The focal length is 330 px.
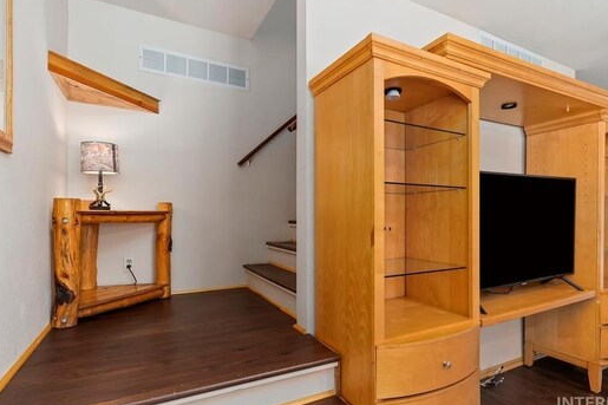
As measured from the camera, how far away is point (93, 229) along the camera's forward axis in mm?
2771

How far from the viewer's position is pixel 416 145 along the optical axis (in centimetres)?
208

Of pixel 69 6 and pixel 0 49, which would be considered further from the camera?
pixel 69 6

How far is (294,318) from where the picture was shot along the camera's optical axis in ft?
7.52

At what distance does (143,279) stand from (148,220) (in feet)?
2.07

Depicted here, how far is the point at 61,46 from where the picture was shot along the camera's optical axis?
274 centimetres

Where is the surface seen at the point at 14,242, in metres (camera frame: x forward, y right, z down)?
(1.69, -1.38, 0.20)

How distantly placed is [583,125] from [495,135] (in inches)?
24.5

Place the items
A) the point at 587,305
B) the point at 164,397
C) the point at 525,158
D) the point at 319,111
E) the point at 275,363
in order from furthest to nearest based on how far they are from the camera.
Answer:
the point at 525,158 → the point at 587,305 → the point at 319,111 → the point at 275,363 → the point at 164,397

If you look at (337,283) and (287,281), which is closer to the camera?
(337,283)

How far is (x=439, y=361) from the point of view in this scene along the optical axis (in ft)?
4.95

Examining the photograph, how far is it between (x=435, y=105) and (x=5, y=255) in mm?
2285

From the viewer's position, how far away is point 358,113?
157 centimetres

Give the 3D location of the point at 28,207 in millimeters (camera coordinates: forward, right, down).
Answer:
(1893, -1467, 31)

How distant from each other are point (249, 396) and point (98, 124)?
260cm

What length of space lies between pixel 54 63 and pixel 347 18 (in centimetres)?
193

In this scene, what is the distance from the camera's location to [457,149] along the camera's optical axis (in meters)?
1.80

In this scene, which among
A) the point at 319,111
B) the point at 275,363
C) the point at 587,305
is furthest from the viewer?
the point at 587,305

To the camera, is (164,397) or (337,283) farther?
(337,283)

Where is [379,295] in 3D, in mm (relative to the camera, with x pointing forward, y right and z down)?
(1452, 340, 418)

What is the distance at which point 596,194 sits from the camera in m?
2.40

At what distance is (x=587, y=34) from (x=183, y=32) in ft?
11.6

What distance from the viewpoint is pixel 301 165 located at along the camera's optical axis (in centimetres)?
206
